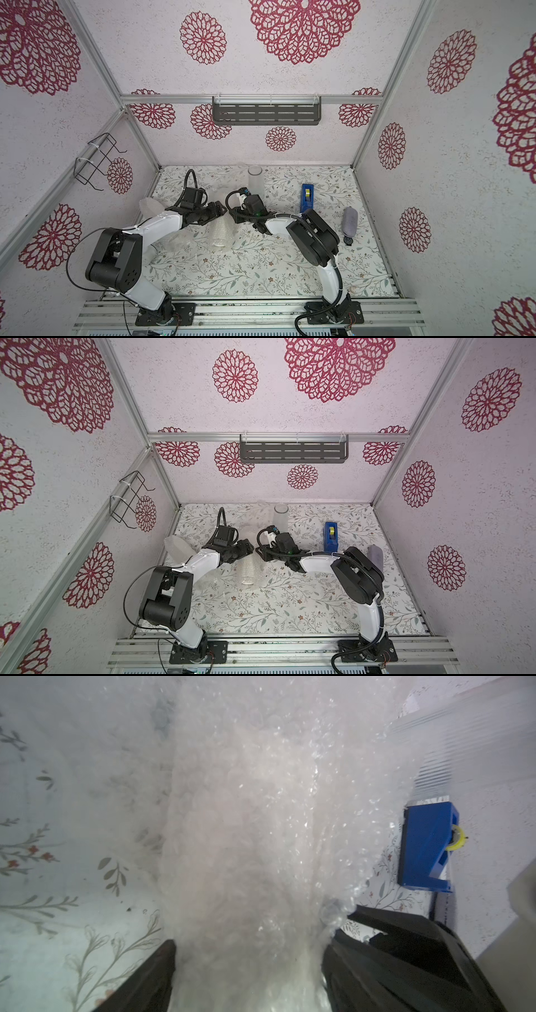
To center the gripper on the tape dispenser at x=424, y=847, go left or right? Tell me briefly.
Right.

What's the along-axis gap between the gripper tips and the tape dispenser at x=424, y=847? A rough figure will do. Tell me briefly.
9 inches ahead.

